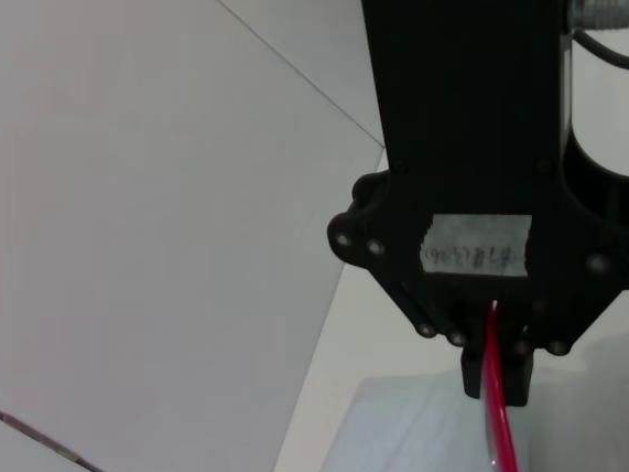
> Which of the two, point (23, 358) or point (262, 470), is further from the camera?
Point (262, 470)
> Tell me which of point (76, 347) and point (329, 180) sits nearer to the lens.
Point (76, 347)
> As seen in the photo, which lies farther from the camera: point (122, 422) or point (142, 23)?
Point (142, 23)
> What distance separates point (90, 415) from the camera?
Approximately 494 mm
